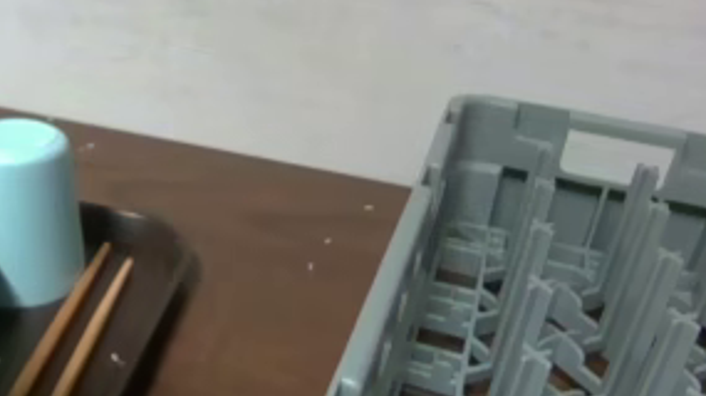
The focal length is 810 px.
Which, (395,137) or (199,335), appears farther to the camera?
(395,137)

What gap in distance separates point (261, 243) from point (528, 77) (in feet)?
0.735

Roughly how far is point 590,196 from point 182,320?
26.1cm

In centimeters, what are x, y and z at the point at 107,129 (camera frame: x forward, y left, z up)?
(65.1, 20.4, 5.7)

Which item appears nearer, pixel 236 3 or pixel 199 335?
pixel 199 335

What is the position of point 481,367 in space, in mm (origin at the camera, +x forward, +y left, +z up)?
(407, -61, -84)

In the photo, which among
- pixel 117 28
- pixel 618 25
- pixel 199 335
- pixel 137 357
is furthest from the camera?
pixel 117 28

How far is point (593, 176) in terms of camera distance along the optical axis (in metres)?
0.557

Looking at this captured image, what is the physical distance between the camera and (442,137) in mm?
452

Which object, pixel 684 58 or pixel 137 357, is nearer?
pixel 137 357

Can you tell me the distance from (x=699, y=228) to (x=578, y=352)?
0.150m

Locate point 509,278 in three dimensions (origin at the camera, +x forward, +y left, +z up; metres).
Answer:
(0.469, -0.084, -0.046)

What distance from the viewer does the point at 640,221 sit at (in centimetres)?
48.5

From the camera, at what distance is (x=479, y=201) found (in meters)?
0.524

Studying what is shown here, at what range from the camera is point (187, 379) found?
380 mm

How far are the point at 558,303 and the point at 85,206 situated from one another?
286 mm

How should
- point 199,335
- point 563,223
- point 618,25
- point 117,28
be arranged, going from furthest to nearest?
1. point 117,28
2. point 618,25
3. point 563,223
4. point 199,335

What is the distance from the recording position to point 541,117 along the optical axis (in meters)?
0.515

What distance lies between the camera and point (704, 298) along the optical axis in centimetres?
51.6

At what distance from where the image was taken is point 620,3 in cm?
56.7

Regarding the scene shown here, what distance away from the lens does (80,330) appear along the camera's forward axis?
1.288ft

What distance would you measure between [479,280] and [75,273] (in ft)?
0.754

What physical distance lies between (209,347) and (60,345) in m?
0.076
